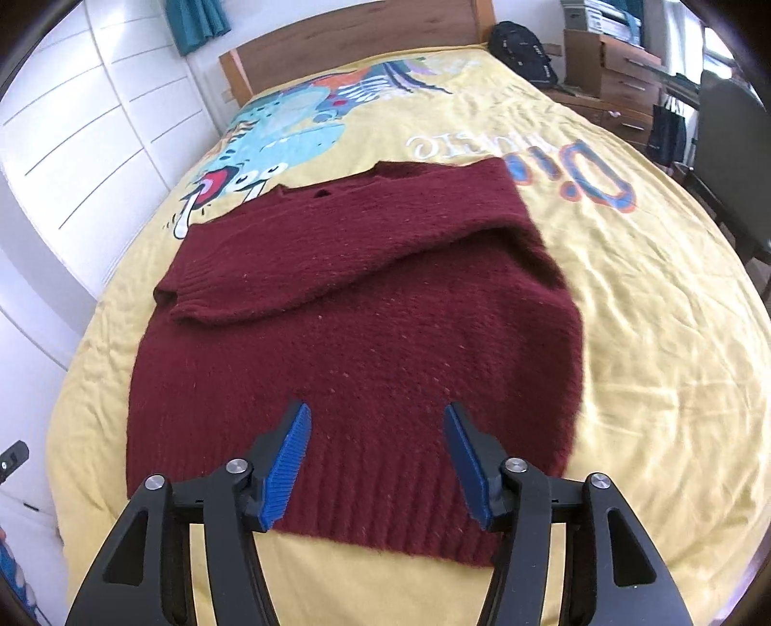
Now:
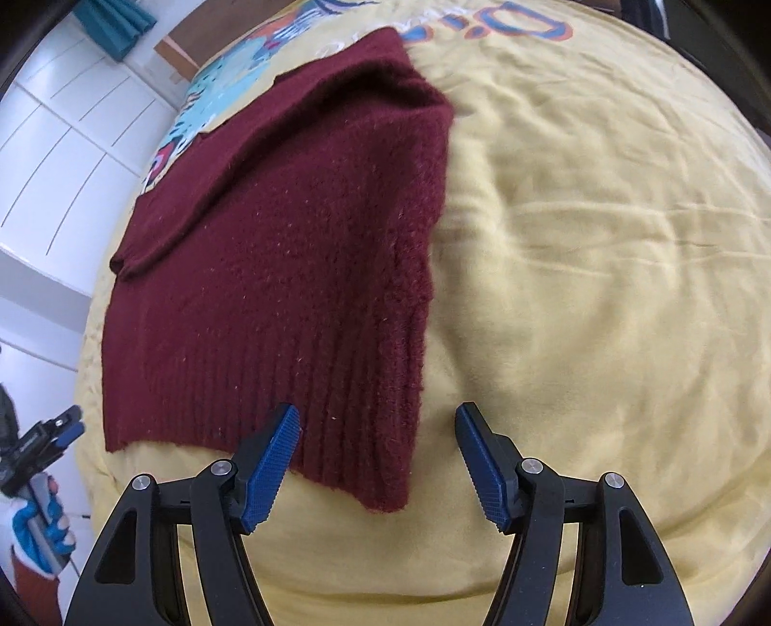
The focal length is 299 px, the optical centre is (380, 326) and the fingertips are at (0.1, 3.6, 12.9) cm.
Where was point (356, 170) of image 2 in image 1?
[508, 334]
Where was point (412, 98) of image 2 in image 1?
[540, 270]
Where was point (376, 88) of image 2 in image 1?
[503, 239]
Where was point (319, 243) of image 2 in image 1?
[481, 394]
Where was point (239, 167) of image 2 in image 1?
[372, 273]
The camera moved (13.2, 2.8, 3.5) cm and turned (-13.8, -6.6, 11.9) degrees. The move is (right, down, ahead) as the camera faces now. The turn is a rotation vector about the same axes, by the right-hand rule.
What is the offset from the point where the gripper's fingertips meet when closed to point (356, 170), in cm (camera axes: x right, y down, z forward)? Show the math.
In image 1: (508, 334)
Lens distortion: too large to triangulate
Estimated depth ≈ 16.3 cm
Right of the camera ≈ -1.4 cm
Down from the camera ≈ -9.5 cm
From the fingertips = (right, down, depth) − fingertips = (-1.4, -9.5, 16.3) − (0.1, 3.6, 12.9) = (-1.5, -13.1, 3.4) cm
If I closed now, would that point be between the fingertips? no
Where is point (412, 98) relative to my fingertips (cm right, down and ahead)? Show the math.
In image 1: (540, 270)
Lens distortion: too large to triangulate
Estimated depth ≈ 16.4 cm
Right of the camera ≈ 2.2 cm
Down from the camera ≈ -16.1 cm
From the fingertips = (right, down, depth) − fingertips = (2.2, -16.1, 16.4) − (0.1, 3.6, 12.9) = (2.1, -19.7, 3.5) cm
If I closed now, would that point be between the fingertips? no
